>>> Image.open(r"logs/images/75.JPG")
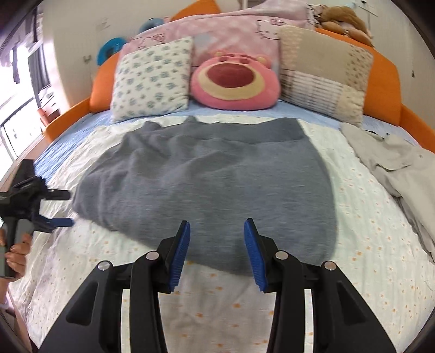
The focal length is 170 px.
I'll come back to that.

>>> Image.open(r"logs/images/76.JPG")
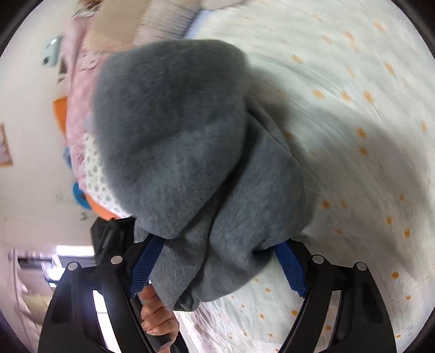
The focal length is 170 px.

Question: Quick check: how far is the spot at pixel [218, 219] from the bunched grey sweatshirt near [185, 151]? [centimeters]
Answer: 4.6 cm

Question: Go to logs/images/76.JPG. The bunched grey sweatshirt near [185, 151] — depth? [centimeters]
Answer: 8.6 cm

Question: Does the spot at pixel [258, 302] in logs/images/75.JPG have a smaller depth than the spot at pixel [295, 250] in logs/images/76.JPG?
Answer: No

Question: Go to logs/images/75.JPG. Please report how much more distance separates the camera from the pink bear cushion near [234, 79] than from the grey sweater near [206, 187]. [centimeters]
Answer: 28.6 cm

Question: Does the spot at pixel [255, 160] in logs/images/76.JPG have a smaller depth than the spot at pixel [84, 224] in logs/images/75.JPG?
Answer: Yes

